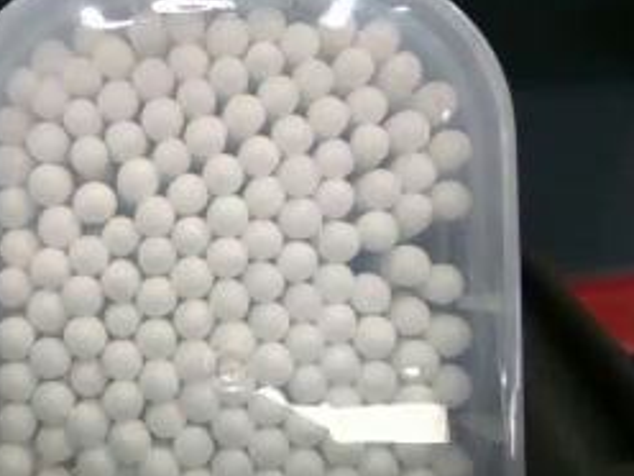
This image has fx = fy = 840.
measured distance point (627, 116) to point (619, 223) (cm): 9.7
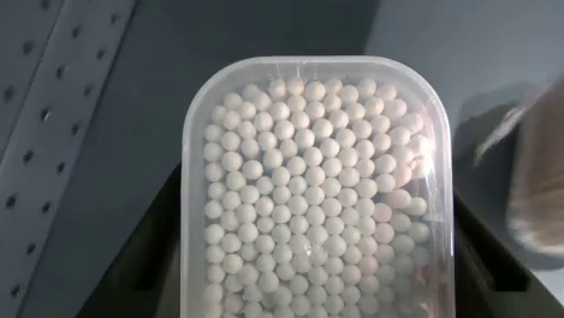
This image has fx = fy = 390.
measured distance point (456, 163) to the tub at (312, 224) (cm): 14.0
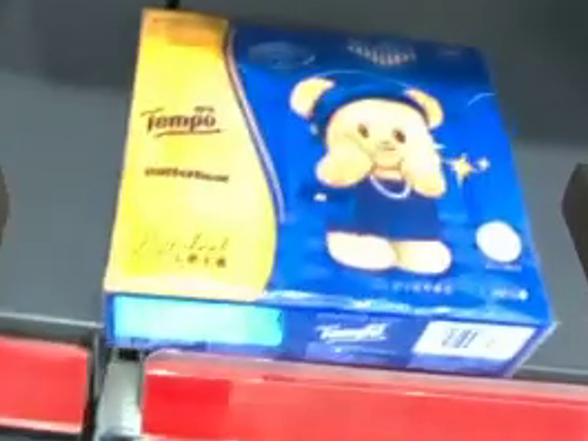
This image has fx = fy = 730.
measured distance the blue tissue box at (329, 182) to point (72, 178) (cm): 11.8
